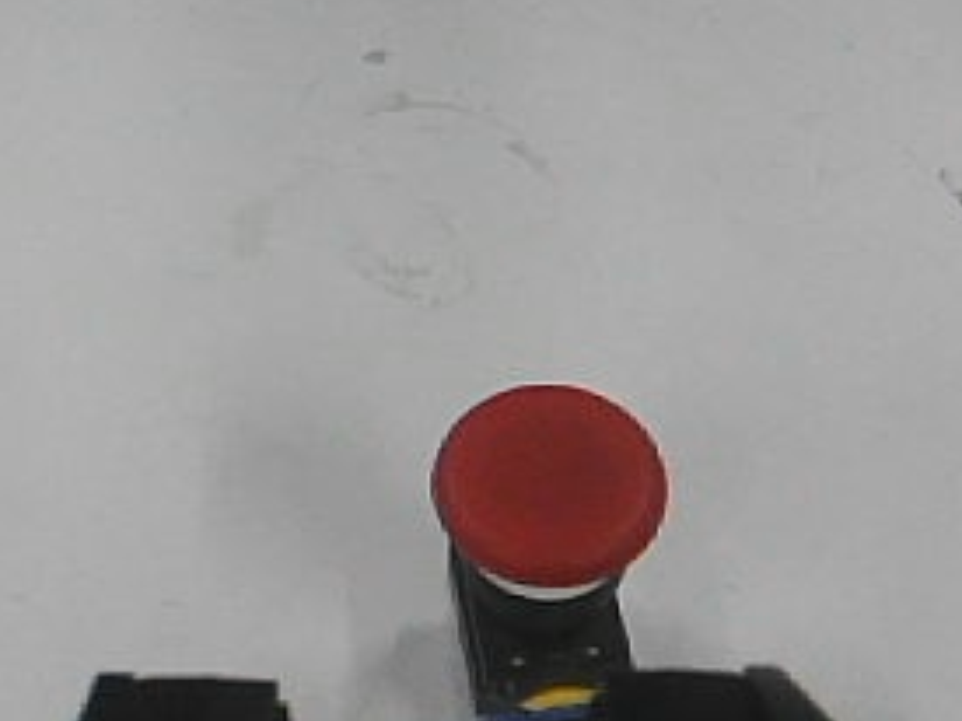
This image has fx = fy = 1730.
open gripper how much for the red button at column 547, row 477?

About 3.8cm.

